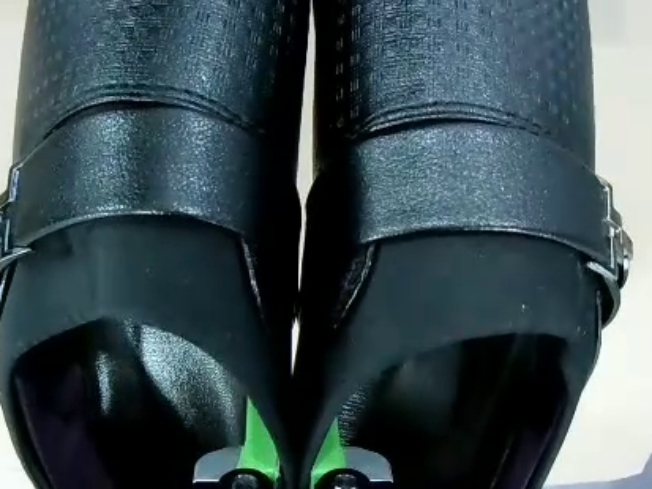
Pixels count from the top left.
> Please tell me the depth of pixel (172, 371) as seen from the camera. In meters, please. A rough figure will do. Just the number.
0.13
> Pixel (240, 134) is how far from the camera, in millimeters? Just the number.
112
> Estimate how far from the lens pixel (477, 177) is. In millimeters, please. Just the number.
99
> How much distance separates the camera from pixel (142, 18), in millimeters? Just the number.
108
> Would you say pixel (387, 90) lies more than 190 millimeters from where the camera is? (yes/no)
no
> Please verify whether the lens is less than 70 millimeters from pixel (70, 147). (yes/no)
no
